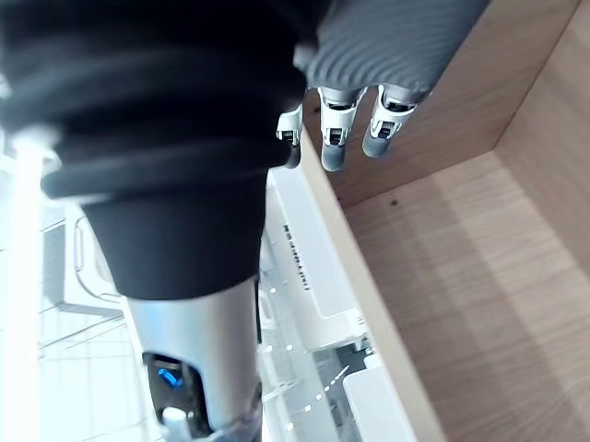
(1) Depth-wise, which is further back, point (344,118) or point (156,353)? Tell me briefly.
Solution: Given point (344,118) and point (156,353), the farther one from the lens is point (344,118).
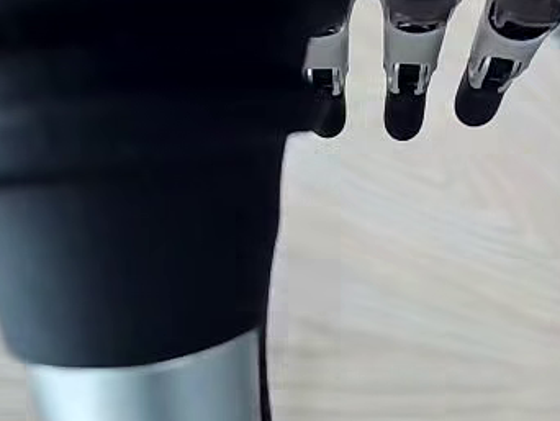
(2) Depth-wise, which is further back, point (493,76) or point (331,280)? Tell me briefly.
Solution: Given point (493,76) and point (331,280), the farther one from the lens is point (331,280).
